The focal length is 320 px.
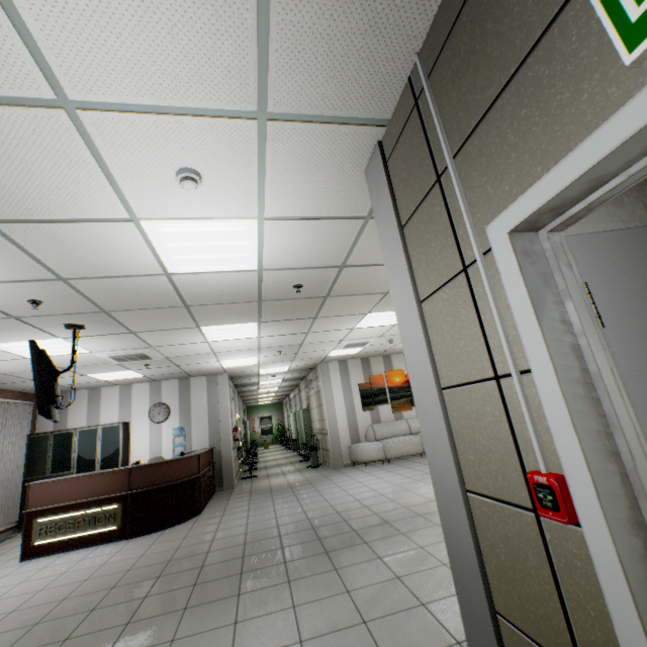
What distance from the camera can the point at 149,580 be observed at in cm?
386

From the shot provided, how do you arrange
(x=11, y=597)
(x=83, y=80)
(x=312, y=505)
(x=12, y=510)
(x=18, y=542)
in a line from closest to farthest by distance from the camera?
(x=83, y=80)
(x=11, y=597)
(x=312, y=505)
(x=18, y=542)
(x=12, y=510)

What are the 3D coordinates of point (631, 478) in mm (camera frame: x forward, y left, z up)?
(961, -914, -461)

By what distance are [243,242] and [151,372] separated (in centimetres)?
668

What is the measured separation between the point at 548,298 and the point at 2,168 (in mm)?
3003

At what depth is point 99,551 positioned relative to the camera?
528 cm

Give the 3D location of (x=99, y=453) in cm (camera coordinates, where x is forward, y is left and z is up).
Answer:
(837, 579, -336)

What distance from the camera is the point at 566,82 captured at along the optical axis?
0.96 m

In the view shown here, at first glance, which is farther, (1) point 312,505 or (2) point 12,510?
(2) point 12,510

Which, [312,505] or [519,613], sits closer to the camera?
[519,613]

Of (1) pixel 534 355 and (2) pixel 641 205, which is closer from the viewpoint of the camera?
(1) pixel 534 355

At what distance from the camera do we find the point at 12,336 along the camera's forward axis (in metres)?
4.60

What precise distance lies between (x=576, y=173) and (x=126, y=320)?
5201 mm

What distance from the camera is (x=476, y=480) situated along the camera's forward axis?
4.99 feet

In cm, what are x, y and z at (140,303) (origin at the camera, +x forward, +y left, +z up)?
(418, 237, 25)

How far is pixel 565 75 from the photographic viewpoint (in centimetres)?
96

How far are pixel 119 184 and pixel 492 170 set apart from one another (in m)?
2.32

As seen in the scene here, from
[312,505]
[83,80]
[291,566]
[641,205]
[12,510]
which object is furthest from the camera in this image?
[12,510]

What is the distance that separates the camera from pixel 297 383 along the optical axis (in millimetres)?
15805

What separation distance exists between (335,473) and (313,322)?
202 inches

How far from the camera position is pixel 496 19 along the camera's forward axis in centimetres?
119

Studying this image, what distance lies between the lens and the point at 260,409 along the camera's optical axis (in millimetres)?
27062

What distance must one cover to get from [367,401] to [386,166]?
925 centimetres
